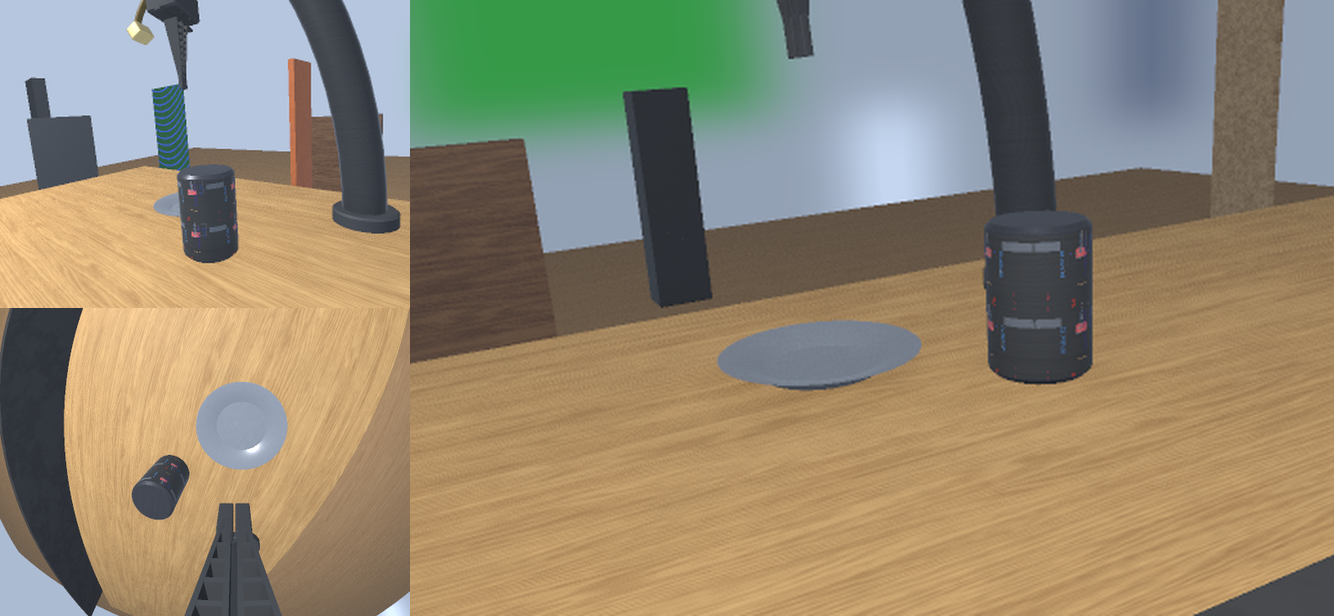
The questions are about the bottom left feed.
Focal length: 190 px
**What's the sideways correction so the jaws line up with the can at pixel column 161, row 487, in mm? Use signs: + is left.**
106

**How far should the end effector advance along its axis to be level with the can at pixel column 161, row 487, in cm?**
12.7

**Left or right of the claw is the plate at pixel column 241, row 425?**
right

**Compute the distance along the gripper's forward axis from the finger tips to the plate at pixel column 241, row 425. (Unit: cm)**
22.4

